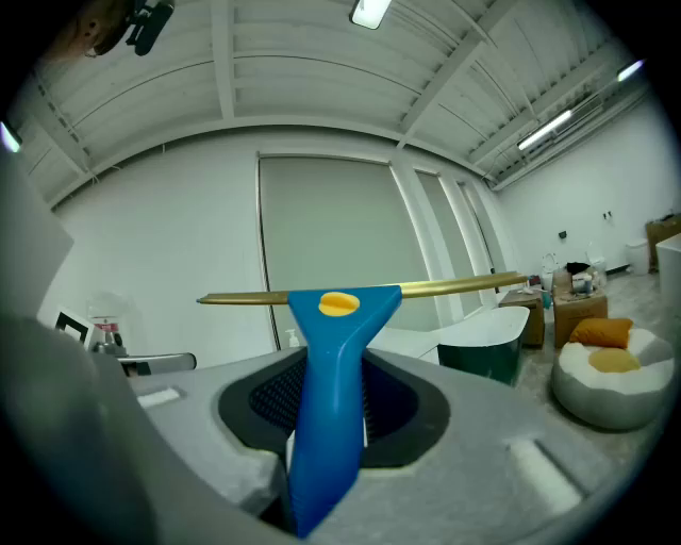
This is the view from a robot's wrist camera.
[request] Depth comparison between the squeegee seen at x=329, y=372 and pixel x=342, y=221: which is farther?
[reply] Pixel x=342, y=221.
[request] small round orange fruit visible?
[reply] No.
